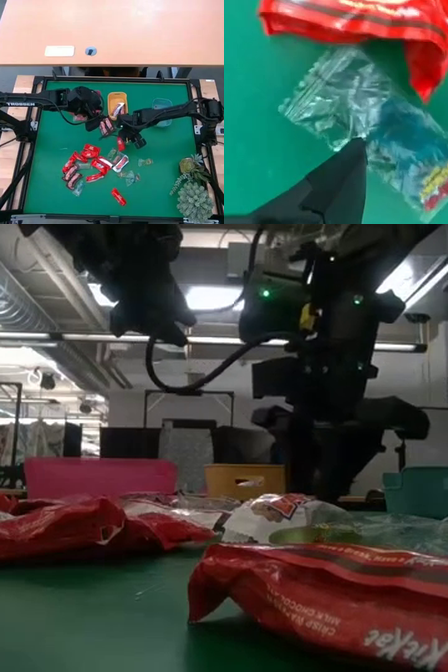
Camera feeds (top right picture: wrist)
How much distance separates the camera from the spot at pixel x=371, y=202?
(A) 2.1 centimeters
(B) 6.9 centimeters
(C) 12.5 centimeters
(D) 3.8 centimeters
(C) 12.5 centimeters
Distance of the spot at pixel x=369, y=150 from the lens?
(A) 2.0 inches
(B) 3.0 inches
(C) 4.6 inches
(C) 4.6 inches
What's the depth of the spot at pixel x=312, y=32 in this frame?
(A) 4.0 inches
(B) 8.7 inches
(A) 4.0 inches
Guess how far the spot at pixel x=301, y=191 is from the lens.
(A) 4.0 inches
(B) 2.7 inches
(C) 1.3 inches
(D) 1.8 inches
(B) 2.7 inches
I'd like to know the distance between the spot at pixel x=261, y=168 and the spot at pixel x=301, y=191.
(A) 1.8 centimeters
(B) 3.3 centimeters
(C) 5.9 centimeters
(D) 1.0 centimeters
(C) 5.9 centimeters
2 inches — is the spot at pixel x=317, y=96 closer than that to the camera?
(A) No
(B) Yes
(A) No
